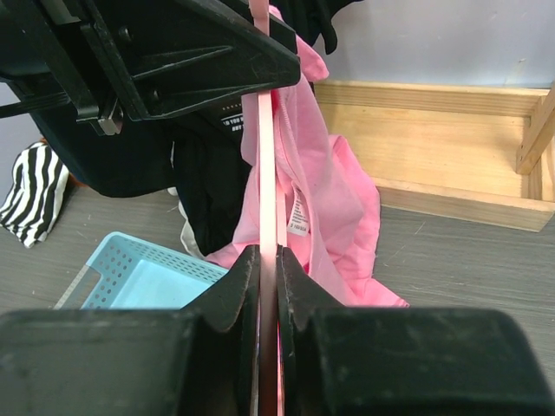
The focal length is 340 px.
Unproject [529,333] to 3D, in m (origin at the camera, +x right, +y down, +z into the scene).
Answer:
(0.310, 0.147, 0.407)

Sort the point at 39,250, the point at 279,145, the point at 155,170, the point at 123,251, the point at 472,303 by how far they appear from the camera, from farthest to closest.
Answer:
the point at 39,250 → the point at 123,251 → the point at 472,303 → the point at 155,170 → the point at 279,145

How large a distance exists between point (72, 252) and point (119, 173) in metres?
0.347

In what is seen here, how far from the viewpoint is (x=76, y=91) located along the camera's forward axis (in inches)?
5.55

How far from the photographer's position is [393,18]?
60.0cm

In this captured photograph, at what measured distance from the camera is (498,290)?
44.0 centimetres

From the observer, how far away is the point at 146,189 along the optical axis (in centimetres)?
41.7

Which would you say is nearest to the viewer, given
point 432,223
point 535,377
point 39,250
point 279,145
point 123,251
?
point 535,377

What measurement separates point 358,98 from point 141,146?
446 mm

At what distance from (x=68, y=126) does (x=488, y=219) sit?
0.541m

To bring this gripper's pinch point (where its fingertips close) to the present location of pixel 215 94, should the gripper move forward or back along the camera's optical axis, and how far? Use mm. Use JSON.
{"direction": "forward", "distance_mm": 22}

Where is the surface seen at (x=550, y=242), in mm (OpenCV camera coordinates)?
(377, 41, 457)

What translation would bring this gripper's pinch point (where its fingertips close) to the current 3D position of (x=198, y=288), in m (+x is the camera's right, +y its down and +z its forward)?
(-0.116, 0.103, 0.388)

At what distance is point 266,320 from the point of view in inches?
4.49

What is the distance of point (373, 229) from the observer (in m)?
0.507

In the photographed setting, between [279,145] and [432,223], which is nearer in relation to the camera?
[279,145]

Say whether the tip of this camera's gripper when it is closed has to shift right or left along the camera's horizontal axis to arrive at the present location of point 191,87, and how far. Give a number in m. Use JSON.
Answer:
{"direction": "left", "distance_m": 0.039}

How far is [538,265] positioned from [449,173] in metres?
0.179

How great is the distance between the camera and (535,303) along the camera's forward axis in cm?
42.2

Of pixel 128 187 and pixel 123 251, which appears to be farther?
pixel 123 251

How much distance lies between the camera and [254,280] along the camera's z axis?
0.105m

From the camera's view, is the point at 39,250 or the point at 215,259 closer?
the point at 215,259

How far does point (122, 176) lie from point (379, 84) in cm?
48.2

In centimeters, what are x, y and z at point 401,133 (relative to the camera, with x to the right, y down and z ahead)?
(23.1, -14.1, 61.2)

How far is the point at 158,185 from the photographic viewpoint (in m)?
0.417

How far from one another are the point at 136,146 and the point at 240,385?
0.363m

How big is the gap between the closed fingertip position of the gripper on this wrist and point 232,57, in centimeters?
9.3
